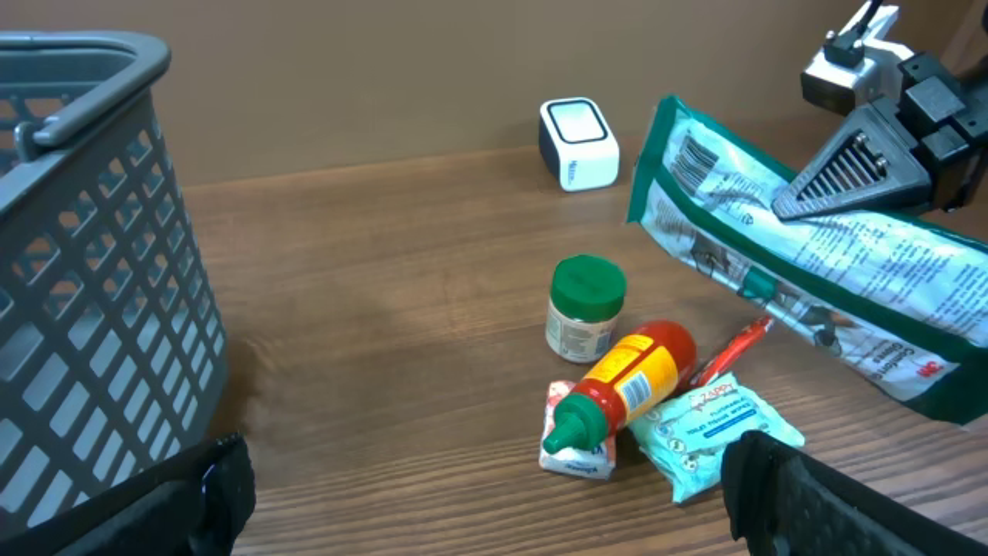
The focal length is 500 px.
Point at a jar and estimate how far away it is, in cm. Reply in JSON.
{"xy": [588, 288], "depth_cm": 44.0}
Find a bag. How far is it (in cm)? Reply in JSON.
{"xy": [869, 278], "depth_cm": 30.7}
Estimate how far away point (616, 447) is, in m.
0.417
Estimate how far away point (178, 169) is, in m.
0.718
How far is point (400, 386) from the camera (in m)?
0.464
